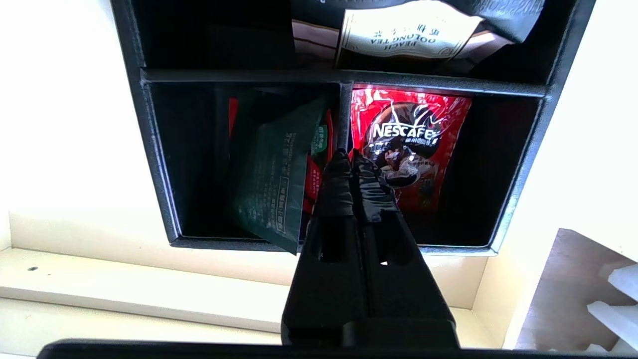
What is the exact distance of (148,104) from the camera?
0.144 metres

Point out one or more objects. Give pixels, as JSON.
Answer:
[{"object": "red Nescafe sachet", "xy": [408, 145]}, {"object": "dark green sachet", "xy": [274, 185]}, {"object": "thin divider", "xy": [345, 119]}]

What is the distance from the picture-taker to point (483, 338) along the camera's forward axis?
0.328 metres

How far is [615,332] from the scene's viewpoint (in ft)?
2.189

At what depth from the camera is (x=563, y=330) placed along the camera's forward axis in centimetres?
70.9
